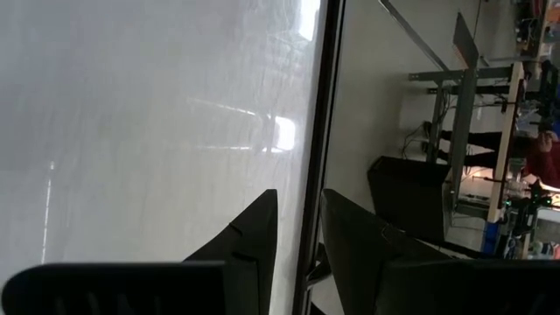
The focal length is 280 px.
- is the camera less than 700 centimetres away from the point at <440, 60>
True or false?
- True
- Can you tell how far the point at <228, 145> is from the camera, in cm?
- About 29.2 centimetres
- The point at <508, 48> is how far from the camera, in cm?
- About 493.1 centimetres
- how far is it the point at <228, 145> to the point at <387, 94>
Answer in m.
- About 2.397 metres
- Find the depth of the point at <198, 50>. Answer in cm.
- About 25.3 centimetres
